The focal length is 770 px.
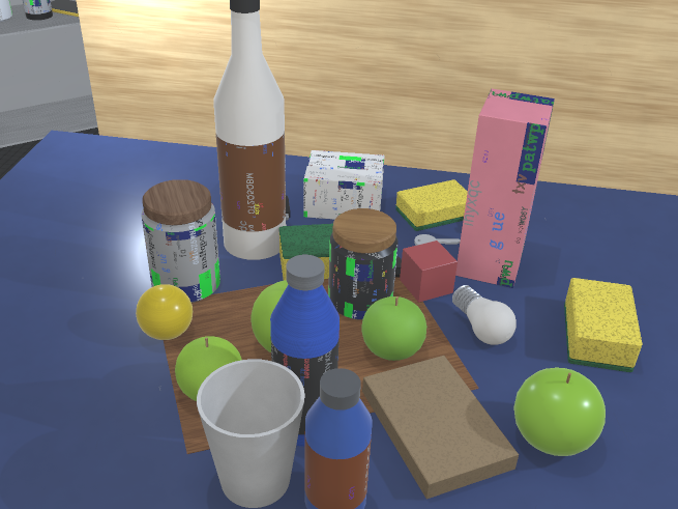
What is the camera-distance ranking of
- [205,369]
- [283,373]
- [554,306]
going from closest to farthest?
[283,373] < [205,369] < [554,306]

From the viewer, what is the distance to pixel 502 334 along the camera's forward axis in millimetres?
777

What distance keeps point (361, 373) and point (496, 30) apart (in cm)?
62.6

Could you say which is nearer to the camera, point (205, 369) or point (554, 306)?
point (205, 369)

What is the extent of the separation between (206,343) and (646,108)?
0.815m

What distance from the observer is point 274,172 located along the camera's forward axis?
0.858 meters

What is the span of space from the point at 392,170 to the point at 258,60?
34.9 cm

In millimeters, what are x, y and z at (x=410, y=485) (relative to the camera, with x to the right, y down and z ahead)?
(61, 197, 653)

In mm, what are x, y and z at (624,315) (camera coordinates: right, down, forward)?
(292, 62, 786)

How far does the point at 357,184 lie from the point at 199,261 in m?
0.242

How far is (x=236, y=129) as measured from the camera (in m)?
0.815

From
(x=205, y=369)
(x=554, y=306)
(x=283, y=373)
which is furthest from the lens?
(x=554, y=306)

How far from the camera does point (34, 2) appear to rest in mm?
1855

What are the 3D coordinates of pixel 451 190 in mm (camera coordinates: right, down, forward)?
(146, -83, 1001)

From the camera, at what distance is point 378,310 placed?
29.70 inches

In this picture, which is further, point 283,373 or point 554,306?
point 554,306

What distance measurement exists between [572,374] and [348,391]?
0.228m

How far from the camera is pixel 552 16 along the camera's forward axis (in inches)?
44.11

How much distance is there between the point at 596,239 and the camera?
968mm

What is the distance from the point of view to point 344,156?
100.8cm

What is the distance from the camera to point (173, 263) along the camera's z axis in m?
0.803

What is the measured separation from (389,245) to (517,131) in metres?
0.171
